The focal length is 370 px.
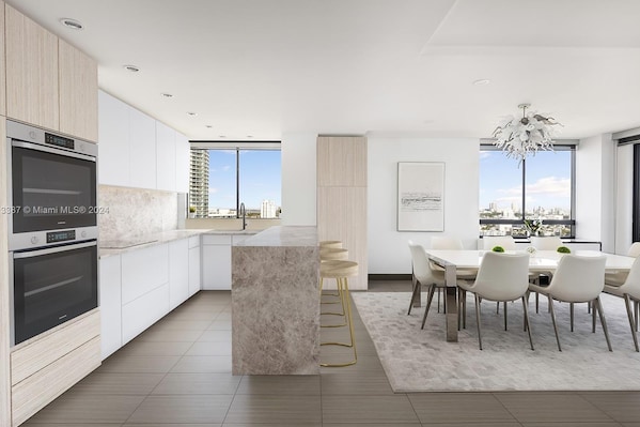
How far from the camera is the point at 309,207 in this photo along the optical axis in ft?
19.2

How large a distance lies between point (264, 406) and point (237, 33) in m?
2.48

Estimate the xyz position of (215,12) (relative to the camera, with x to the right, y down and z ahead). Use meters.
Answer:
(-0.64, -1.22, 2.23)

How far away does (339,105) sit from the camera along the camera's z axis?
4.30 metres

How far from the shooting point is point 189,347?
3.44 meters

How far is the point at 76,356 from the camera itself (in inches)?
105

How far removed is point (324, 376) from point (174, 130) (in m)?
4.18

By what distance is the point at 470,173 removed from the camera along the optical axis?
6.66 meters

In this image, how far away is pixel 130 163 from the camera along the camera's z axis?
3975mm

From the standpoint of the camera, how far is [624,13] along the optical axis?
2.36 metres

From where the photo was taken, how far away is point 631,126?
18.7 feet

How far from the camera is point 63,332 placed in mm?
2513

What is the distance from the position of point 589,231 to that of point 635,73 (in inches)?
158

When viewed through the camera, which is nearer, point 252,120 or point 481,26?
point 481,26

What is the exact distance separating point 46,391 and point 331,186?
4236 mm

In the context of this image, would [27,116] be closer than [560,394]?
Yes

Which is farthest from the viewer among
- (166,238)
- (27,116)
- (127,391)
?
(166,238)

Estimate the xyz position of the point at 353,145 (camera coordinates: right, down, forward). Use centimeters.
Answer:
(52, -107, 581)

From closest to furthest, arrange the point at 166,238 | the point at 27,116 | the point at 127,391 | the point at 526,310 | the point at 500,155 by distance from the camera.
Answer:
the point at 27,116 < the point at 127,391 < the point at 526,310 < the point at 166,238 < the point at 500,155

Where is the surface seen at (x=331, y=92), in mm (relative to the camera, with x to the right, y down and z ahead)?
(120, -1249, 3823)

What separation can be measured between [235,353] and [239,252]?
30.8 inches

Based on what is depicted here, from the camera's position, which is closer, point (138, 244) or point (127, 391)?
point (127, 391)

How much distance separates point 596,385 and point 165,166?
16.7 feet
